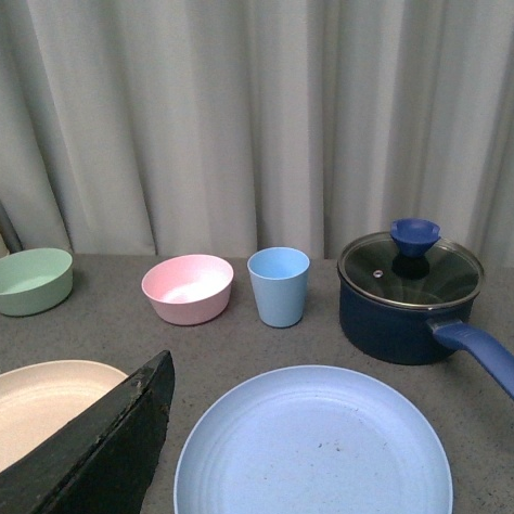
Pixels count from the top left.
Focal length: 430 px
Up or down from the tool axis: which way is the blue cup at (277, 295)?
Down.
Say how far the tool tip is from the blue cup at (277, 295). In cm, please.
42.9 centimetres.
